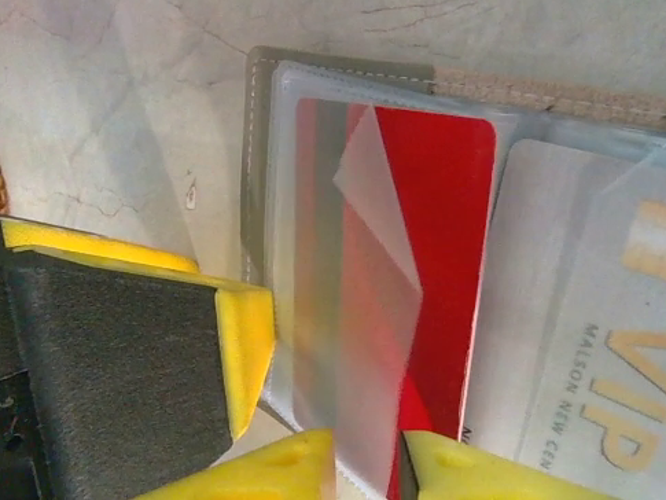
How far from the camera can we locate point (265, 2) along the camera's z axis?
0.482 feet

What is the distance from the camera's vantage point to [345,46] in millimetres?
130

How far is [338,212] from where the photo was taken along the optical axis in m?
0.122

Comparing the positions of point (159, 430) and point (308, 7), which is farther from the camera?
point (308, 7)

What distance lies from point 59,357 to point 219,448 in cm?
3.9

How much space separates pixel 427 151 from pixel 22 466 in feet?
0.308

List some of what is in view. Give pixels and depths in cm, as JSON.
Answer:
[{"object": "white VIP card", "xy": [639, 335], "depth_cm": 8.5}, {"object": "red credit card", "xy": [442, 212], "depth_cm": 10.2}]

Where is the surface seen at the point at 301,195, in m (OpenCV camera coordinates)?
(-0.007, -0.013, 0.131)

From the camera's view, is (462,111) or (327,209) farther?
(327,209)

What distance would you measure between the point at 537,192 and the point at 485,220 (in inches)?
0.41

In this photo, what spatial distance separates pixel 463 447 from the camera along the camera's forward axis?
3.14 inches

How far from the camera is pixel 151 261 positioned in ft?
0.575

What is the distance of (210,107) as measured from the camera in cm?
16.9

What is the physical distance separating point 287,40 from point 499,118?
0.072 metres

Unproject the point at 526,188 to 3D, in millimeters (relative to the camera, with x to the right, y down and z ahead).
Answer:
(34, -11, 93)

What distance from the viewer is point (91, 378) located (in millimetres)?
99

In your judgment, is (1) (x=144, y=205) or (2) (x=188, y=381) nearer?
(2) (x=188, y=381)

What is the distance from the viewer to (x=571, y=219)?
0.090m
